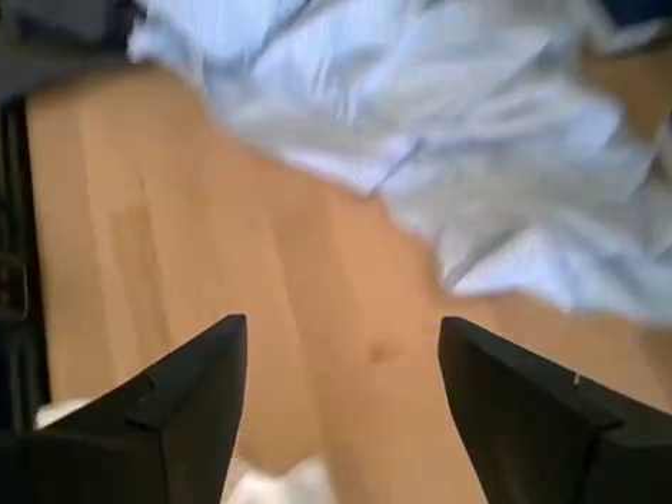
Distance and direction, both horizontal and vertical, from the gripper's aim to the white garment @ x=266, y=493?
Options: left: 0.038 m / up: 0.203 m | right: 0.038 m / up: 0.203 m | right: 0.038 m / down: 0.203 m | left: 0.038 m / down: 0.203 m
left: 0.038 m / down: 0.203 m
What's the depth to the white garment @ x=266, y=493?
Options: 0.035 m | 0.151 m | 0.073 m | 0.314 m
0.314 m
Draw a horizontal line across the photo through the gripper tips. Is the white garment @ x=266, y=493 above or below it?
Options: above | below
below
